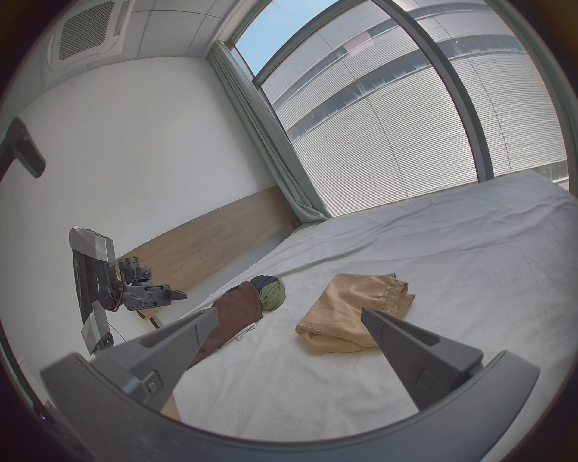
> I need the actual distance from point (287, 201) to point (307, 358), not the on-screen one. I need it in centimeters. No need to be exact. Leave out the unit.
140
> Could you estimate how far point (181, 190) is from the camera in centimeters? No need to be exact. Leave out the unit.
97
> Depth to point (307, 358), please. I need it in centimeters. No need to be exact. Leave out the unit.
30
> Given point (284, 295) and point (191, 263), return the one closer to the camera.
point (284, 295)
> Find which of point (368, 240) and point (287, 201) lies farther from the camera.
point (287, 201)
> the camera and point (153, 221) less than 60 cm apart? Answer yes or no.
No.
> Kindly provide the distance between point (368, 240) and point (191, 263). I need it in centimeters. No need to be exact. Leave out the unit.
104
